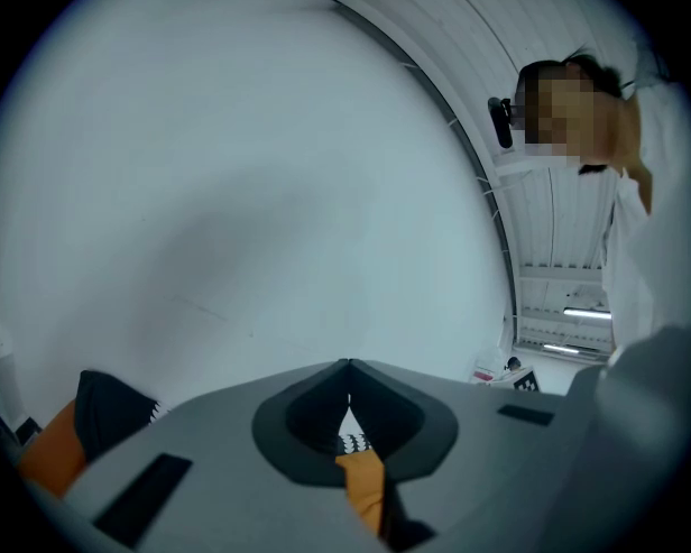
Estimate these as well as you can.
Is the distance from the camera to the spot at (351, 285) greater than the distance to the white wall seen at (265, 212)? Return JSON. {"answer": true}
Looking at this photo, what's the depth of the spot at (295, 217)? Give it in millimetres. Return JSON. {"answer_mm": 419}
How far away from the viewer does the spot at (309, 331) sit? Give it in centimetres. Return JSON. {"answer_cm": 44.9}
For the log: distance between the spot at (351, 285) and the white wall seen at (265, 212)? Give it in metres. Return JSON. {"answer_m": 0.316}
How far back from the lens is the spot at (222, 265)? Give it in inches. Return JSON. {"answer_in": 13.1}
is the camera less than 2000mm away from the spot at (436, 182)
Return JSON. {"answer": true}
